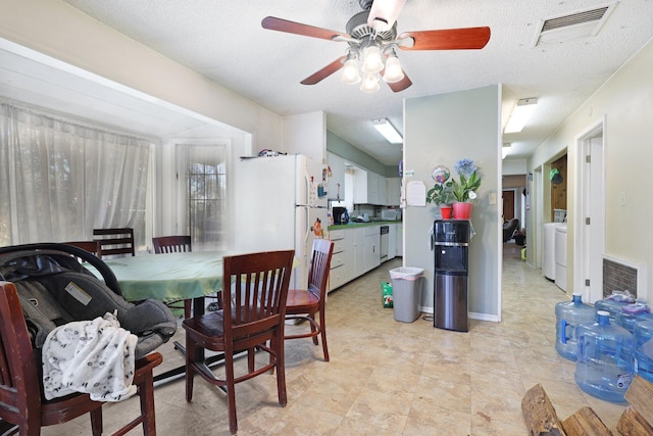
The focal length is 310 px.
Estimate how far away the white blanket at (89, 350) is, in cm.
95.8
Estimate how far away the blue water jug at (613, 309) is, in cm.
235.0
